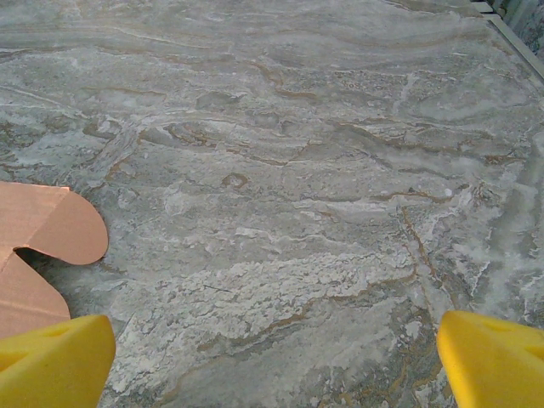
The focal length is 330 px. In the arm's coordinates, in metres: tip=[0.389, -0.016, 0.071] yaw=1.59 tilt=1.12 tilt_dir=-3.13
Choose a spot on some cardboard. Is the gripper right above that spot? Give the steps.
Cardboard: at (49, 220)
Where the gripper would land: (277, 373)
Offset right in the picture ≈ -0.112 m
Offset up in the picture ≈ 0.067 m
Picture right, in the arm's axes = (cos(yaw), sin(yaw)) = (cos(1.59), sin(1.59)) = (-0.019, 1.000)
Picture up, in the arm's axes = (-sin(yaw), cos(yaw)) = (-1.000, -0.019)
Move = offset right × picture right + offset up × picture up = -0.112 × (-0.019, 1.000) + 0.067 × (-1.000, -0.019) = (-0.065, -0.113) m
Target = tip + move = (0.389, -0.016) + (-0.065, -0.113) = (0.324, -0.129) m
Length of the move = √((-0.065)² + (-0.113)²) = 0.130 m
Lined up (within 0.02 m)? 0.130 ≥ 0.02, so no
